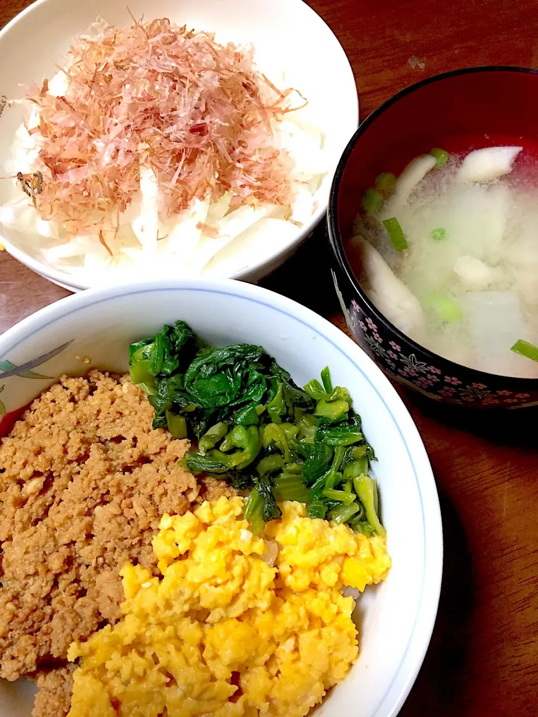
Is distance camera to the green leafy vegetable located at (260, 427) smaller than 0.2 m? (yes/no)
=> No
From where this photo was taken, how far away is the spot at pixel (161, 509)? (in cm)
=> 27.4 cm
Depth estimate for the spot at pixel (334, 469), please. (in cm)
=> 28.2 cm
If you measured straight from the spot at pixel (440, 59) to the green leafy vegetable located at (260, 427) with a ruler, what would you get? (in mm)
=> 176 mm
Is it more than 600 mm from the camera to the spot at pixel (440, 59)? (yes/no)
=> No
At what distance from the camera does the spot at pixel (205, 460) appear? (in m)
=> 0.280 m
